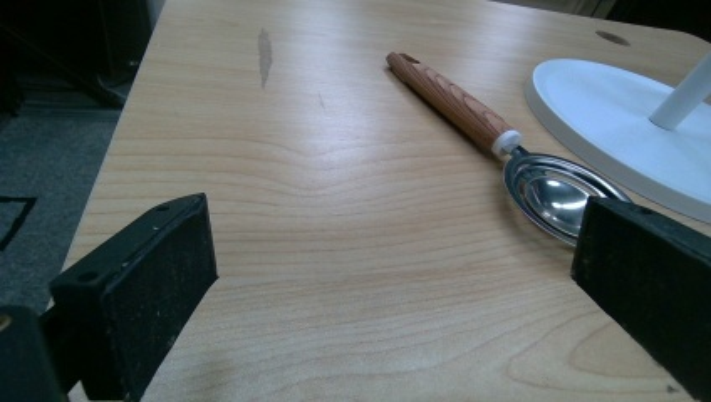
Input: what's the real distance the scoop at pixel <552, 185> to the handle at pixel <477, 121>
Measure in centimetres. Just the number.
Output: 5.6
Input: How far should the jaws open to grab the handle at pixel <477, 121> (centimetres)? Just the number.
Output: 2.0
